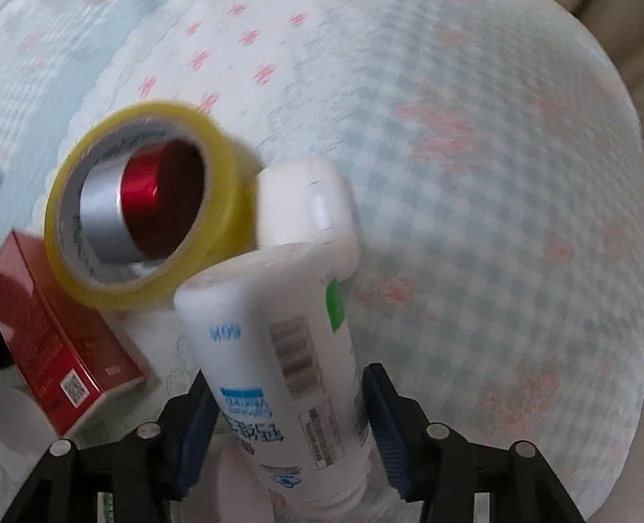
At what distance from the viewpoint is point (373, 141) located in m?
0.15

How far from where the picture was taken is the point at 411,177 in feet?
0.48

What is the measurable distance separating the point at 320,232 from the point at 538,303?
123mm

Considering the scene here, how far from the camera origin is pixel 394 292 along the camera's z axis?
0.14m

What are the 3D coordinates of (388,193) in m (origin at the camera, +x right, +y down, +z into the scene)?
(0.032, -0.032, 0.144)

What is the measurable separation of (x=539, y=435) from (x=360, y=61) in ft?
0.78

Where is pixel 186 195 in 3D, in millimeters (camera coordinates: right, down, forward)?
(-49, -25, 105)

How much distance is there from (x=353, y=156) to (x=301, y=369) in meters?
0.11

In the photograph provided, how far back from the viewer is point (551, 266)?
14.4 cm

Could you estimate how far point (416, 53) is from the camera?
16.3 cm

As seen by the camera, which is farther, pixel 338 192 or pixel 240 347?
pixel 338 192

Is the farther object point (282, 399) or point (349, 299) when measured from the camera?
point (349, 299)

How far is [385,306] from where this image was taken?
0.13 m

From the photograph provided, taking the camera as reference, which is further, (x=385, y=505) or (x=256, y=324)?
(x=385, y=505)

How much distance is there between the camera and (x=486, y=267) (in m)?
0.14

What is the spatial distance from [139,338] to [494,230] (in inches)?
7.24

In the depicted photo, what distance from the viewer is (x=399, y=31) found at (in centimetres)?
16.6

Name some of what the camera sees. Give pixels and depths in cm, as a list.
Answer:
- yellow tape roll (142,220): 9.8 cm
- white bottle (280,351): 7.2 cm
